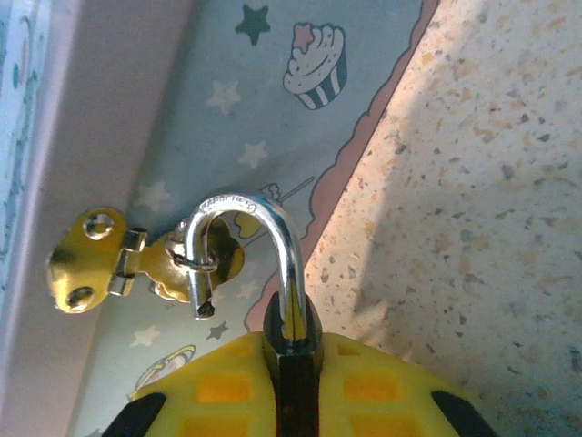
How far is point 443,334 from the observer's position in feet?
0.269

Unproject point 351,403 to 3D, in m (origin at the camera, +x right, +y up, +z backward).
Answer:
(0.010, -0.031, -0.060)

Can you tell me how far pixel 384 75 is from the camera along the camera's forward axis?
0.091m

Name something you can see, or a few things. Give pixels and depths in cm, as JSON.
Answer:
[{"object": "pale blue cartoon tin box", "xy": [236, 101], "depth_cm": 7.4}, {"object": "padlock", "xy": [292, 360], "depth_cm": 7.3}, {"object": "brass hasp", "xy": [92, 259], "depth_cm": 7.1}]

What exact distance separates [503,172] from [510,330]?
0.033m

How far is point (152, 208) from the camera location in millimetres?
72

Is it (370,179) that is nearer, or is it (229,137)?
(229,137)

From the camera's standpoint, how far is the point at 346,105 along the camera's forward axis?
0.091 m

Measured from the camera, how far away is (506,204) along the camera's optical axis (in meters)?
0.075

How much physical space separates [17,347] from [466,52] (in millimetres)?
117

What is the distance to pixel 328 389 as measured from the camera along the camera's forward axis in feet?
0.217

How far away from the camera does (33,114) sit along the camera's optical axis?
59mm

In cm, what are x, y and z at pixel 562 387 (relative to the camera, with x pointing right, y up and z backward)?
(5.1, -3.1, -6.6)

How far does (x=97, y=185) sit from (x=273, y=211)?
0.109ft

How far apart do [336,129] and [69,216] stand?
0.211 ft

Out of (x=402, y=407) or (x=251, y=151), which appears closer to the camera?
(x=402, y=407)

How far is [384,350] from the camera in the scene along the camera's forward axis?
9.2cm
